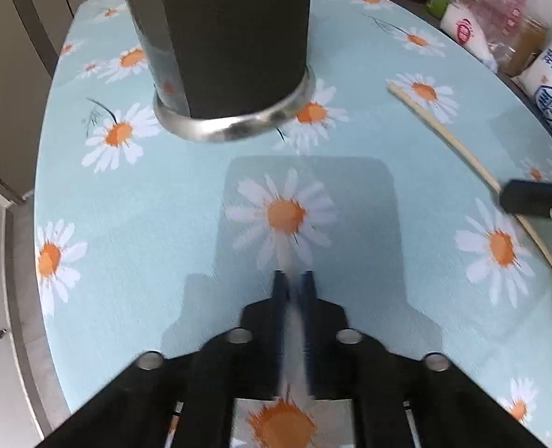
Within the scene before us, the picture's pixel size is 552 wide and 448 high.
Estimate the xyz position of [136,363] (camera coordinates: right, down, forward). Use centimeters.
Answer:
(-4.0, 4.0, 6.8)

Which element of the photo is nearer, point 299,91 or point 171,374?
point 171,374

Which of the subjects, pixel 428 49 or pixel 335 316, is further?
pixel 428 49

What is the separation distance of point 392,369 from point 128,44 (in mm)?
342

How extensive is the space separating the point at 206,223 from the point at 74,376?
4.62 inches

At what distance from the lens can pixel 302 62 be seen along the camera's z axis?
162mm

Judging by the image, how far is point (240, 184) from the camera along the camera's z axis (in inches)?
6.11

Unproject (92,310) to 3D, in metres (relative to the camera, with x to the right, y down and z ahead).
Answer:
(-0.098, 0.047, 0.126)

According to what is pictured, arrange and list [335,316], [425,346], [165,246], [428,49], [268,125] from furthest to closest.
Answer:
[428,49] > [268,125] > [165,246] > [425,346] > [335,316]

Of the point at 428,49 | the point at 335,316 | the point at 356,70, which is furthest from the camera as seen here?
the point at 428,49

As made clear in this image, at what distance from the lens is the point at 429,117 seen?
0.174 m

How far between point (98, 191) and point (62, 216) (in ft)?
0.106

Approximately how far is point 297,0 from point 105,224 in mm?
162

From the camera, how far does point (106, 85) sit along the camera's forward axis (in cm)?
20.3

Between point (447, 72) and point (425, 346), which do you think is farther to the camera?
point (447, 72)

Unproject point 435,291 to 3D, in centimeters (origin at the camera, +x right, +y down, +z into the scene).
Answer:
(8.0, 3.5, 12.7)

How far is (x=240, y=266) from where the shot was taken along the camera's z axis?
0.136 meters

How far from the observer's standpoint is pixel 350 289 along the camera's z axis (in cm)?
13.0

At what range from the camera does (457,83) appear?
197 mm

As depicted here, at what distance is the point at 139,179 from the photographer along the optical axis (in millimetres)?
159

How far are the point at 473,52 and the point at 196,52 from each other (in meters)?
0.290

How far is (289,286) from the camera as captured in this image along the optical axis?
132 mm
